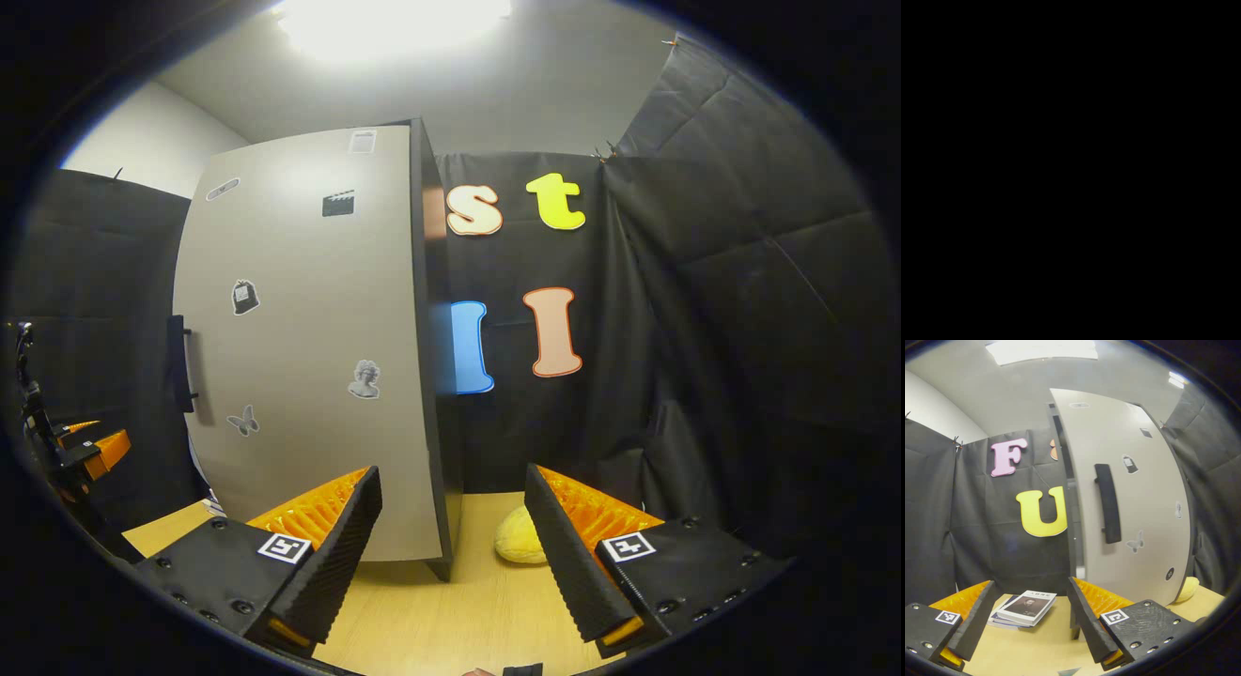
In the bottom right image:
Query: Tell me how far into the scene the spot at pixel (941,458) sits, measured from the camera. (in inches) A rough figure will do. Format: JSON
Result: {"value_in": 28}
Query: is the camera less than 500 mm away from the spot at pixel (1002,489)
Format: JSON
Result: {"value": false}
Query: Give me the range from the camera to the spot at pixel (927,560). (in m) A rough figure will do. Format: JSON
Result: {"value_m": 0.50}
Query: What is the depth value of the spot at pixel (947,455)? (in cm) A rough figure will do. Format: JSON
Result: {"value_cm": 78}
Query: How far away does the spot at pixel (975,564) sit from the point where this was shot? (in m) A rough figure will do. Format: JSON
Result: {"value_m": 0.76}
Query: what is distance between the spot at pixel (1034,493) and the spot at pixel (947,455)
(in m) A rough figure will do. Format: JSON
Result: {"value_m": 0.78}
